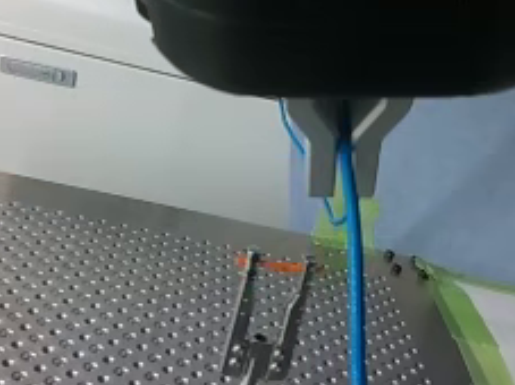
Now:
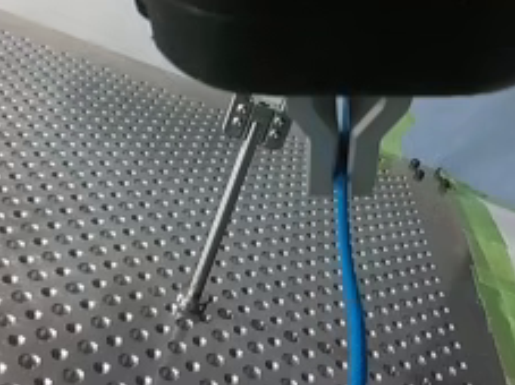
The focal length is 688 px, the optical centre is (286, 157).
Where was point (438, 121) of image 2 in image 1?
[400, 188]
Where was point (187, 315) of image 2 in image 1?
out of view
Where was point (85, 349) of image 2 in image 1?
out of view
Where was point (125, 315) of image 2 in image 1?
out of view
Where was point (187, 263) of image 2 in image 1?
out of view
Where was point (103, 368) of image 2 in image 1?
out of view
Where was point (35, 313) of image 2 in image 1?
out of view
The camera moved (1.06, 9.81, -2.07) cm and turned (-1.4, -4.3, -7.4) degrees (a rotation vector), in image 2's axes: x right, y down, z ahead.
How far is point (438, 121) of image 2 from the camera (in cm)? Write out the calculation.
In image 1: (400, 188)
Lens distortion: small
Without the rotation = (400, 188) rotated by (1.4, 4.3, 7.4) degrees = (450, 190)
Parallax in y = 190 - 121 = 69 px
Pixels from centre = 190 - 157 = 33 px
Depth = (focal length * move down - pixels from centre * move ahead) / parallax = (688 * 9.81 - 33 * (-2.07)) / 69 = (6749.28 - (-68.31)) / 69 = 6817.59 / 69 = 98.8 cm
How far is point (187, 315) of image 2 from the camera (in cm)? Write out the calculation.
In image 1: out of view, so can't triangulate
Depth by eye: about 37.1 cm
